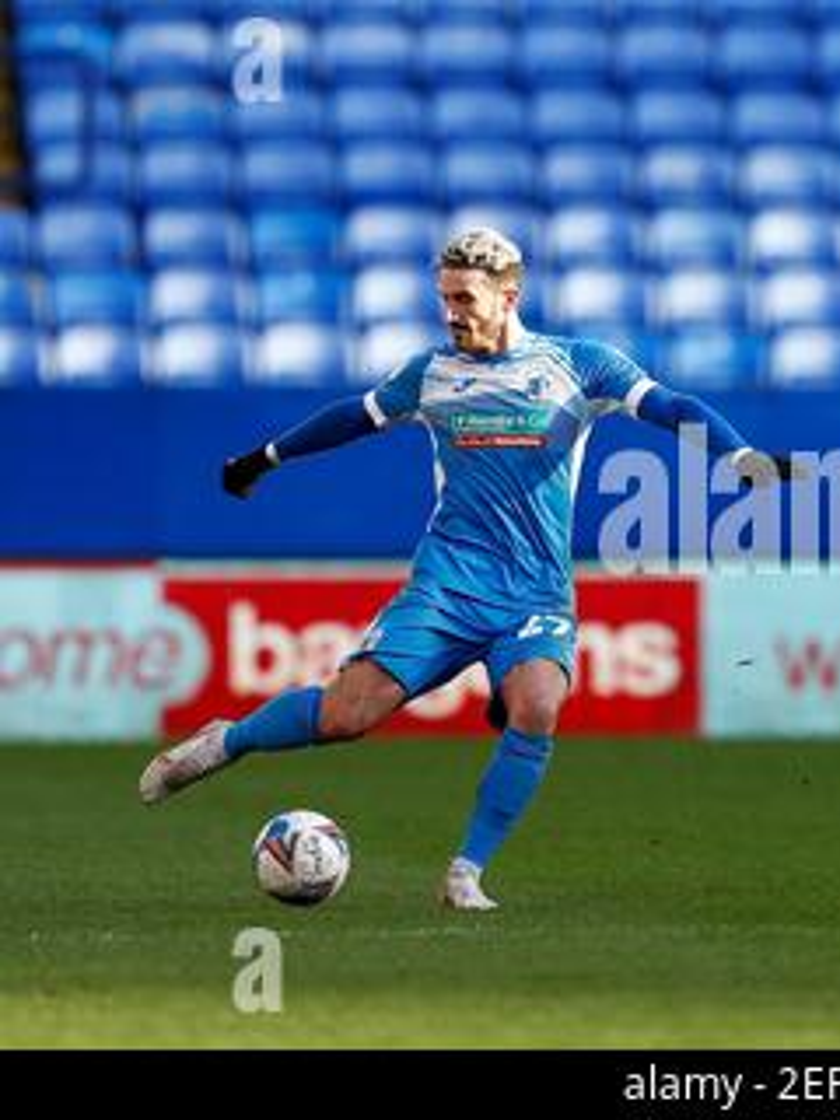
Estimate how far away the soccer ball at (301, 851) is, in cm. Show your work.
Edges: (251, 855), (351, 855)
Actual size ≈ 28.3 cm
Size in the image = 351 - 251 = 100 px
Focal length ≈ 3720 px
Depth = focal length · actual size / size in the image = 3720 · 28.3 / 100 = 1052.8 cm
